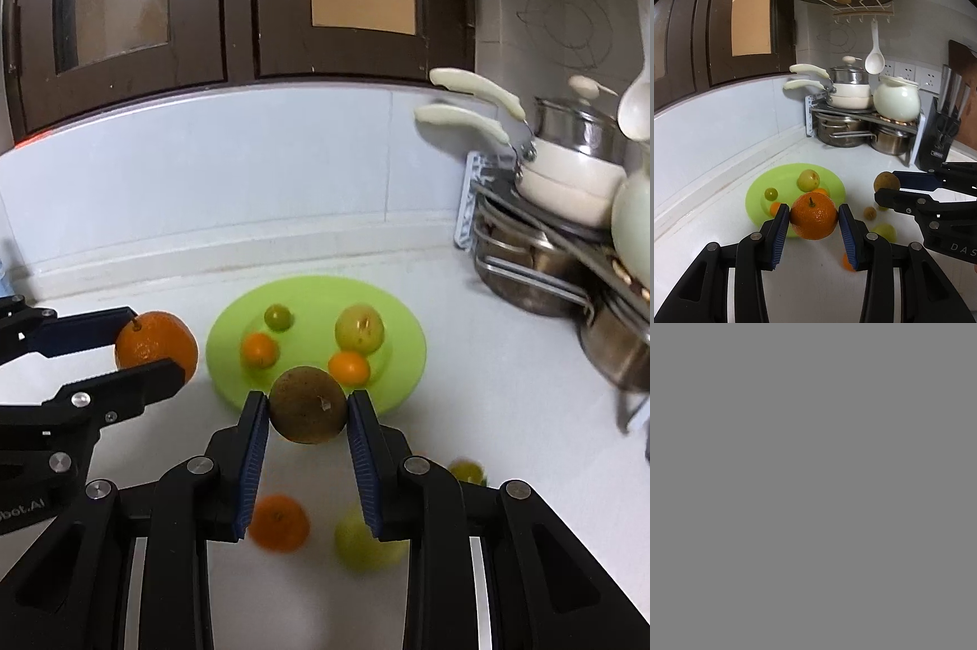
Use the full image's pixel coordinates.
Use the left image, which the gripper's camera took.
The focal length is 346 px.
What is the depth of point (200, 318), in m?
0.40
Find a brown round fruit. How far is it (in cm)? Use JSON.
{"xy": [308, 411], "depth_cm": 10.7}
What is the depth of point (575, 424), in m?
0.25
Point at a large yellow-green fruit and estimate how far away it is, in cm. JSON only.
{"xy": [360, 328], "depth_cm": 31.3}
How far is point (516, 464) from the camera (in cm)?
23.1
